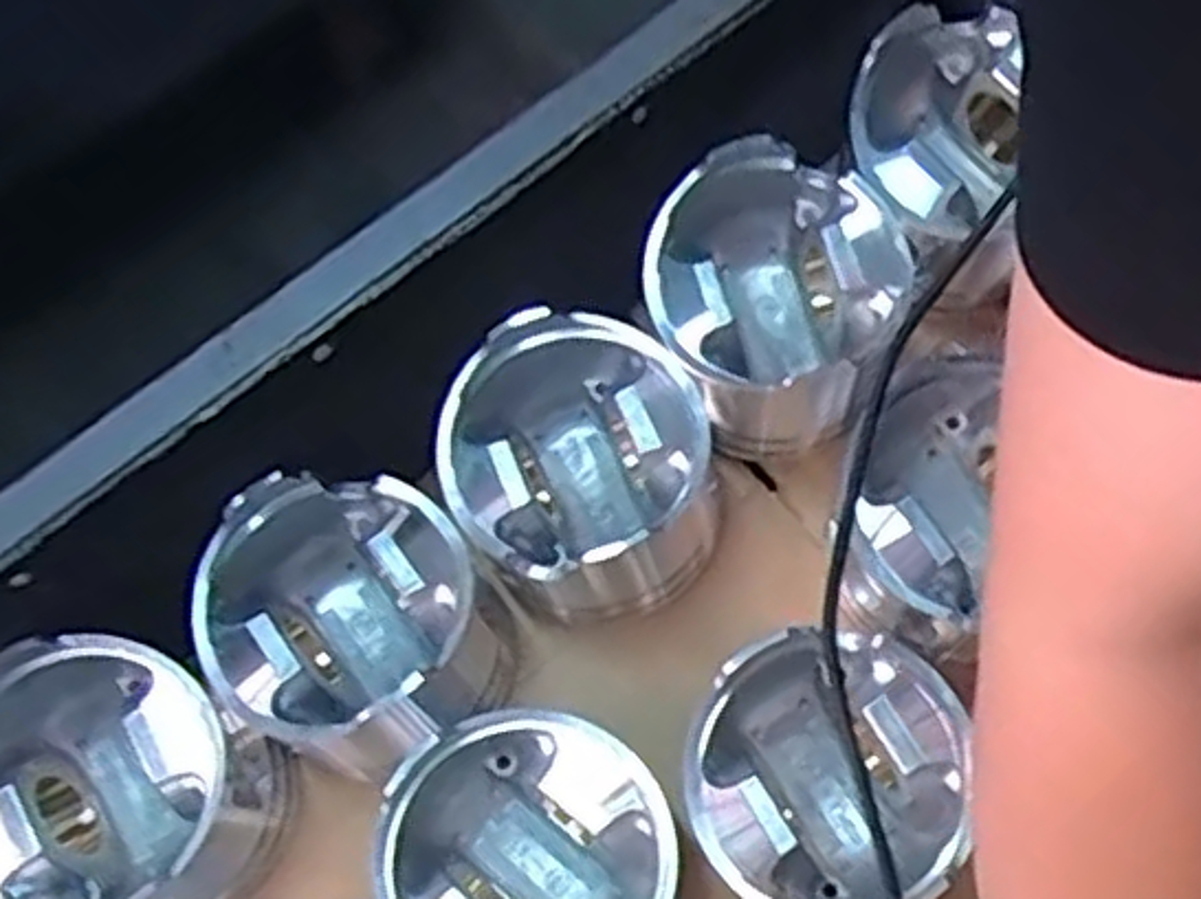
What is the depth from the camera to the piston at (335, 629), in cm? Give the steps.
Edge pixels: (191, 629), (516, 629)
Physical size across the view ~ 13.7 cm
Size in the image = 516 - 191 = 325 px
Focal length ~ 1260 px
Distance from the camera = focal length * physical size / size in the image = 1260 * 13.7 / 325 = 53.1 cm
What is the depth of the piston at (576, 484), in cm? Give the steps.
Edge pixels: (576, 313), (576, 626)
Physical size across the view ~ 13.7 cm
Size in the image = 626 - 313 = 313 px
Distance from the camera = focal length * physical size / size in the image = 1260 * 13.7 / 313 = 55.2 cm
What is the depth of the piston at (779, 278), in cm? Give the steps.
Edge pixels: (763, 136), (763, 462)
Physical size across the view ~ 14.6 cm
Size in the image = 462 - 136 = 326 px
Distance from the camera = focal length * physical size / size in the image = 1260 * 14.6 / 326 = 56.4 cm
